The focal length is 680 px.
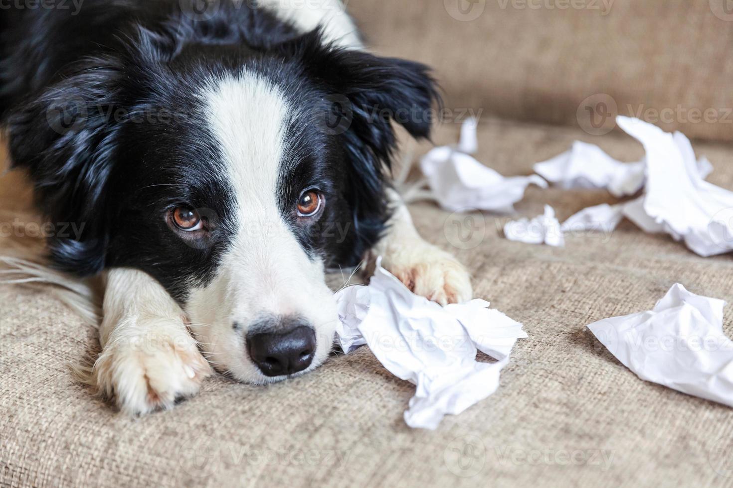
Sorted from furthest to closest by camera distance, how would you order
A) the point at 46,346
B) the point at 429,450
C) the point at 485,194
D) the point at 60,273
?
the point at 485,194, the point at 60,273, the point at 46,346, the point at 429,450

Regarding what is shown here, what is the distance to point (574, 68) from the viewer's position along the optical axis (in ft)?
10.1

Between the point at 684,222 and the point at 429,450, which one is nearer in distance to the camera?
the point at 429,450

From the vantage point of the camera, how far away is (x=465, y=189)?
268cm

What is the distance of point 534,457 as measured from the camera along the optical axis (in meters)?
1.27

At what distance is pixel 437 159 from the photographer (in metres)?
2.83

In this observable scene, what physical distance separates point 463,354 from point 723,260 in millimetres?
1058

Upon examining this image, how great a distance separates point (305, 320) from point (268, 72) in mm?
743

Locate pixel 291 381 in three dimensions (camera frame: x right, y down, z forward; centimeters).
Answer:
(-17, 32, 157)

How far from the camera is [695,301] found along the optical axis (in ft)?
5.48

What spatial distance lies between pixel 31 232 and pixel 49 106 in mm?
783

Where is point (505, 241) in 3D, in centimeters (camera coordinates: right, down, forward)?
(49, -1, 237)

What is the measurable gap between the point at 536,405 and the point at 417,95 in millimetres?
1076

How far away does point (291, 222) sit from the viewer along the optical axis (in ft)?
6.05

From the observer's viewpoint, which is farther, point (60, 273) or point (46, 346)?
point (60, 273)

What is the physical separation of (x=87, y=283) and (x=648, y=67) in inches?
96.3

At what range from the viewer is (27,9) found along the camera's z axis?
251cm

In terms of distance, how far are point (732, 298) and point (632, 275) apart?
26 cm

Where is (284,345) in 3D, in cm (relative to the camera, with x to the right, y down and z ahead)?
(-19, 23, 153)

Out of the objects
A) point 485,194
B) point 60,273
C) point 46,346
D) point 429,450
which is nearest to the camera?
point 429,450

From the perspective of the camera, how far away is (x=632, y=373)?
1.54m

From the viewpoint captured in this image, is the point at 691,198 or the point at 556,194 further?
the point at 556,194

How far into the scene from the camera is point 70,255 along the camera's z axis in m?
1.98
